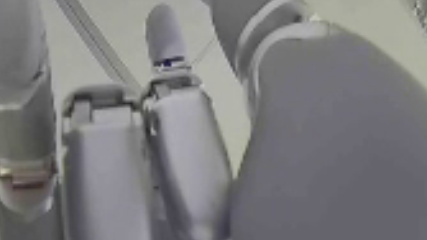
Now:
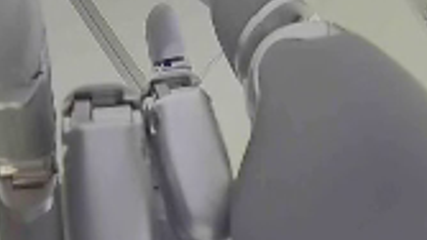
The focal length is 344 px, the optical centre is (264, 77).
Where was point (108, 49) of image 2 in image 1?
[94, 48]
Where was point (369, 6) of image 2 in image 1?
out of view
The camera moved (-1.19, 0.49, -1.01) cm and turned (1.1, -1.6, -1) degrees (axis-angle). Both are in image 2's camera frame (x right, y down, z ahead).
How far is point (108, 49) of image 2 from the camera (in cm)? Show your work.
In image 1: (94, 48)
Lens distortion: too large to triangulate
Depth: about 99.6 cm
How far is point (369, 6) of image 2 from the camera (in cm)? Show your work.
In image 1: out of view, so can't triangulate
Depth: about 141.4 cm
